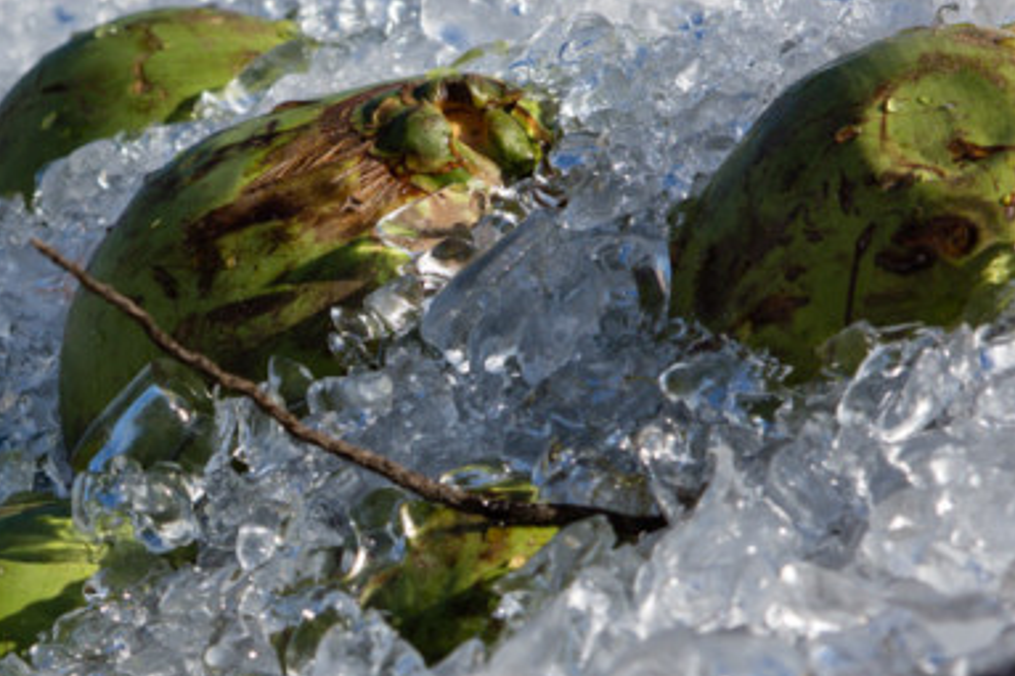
- Please tell me the depth of the point at (x=470, y=369) as seen from the camera. Use cm. Number only.
= 116.4
- What's the camera depth reading for the dry twig located at (x=348, y=446)? Use cm. Number only.
= 101.8
- What is the direct line distance between the point at (x=981, y=83) and the dry twig located at (x=348, y=446)? Use cm. Number only.
= 29.2
- How much is the distance from the point at (x=470, y=369) to the point at (x=791, y=274)? Use cm. Number only.
= 13.5
- Guess how far the point at (x=791, y=274) is from the lens. Use cm. Number only.
= 109.2
